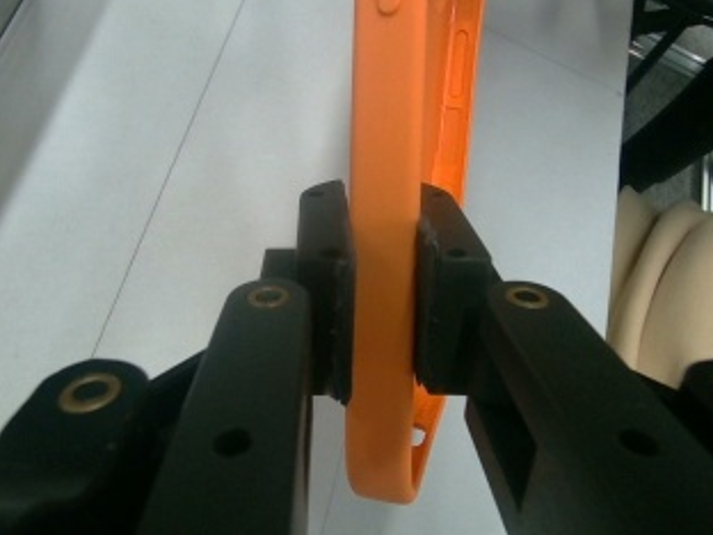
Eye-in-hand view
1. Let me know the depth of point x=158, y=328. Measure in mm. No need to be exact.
171 mm
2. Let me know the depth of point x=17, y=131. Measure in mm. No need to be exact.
171 mm
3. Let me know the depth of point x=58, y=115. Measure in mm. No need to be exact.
177 mm
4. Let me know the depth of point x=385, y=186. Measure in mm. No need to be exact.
77 mm
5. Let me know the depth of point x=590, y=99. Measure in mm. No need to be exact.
268 mm
